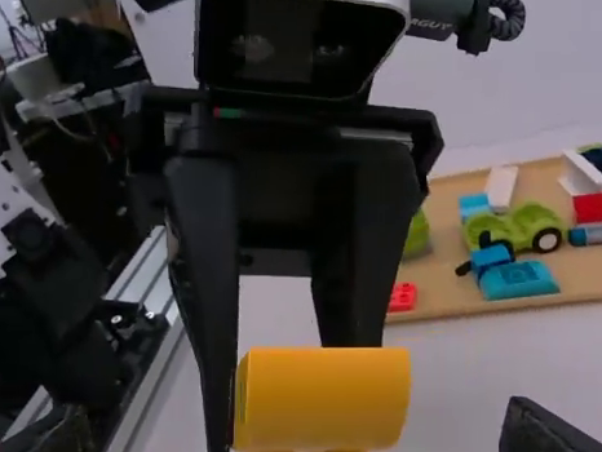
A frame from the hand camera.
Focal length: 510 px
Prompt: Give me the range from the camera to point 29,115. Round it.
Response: About 157 cm from the camera.

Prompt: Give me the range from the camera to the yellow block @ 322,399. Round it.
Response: About 9 cm from the camera.

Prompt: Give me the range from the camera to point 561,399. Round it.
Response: About 37 cm from the camera.

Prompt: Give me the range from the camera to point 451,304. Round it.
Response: About 48 cm from the camera.

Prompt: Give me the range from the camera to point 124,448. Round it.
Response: About 42 cm from the camera.

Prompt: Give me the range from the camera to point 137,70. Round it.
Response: About 157 cm from the camera.

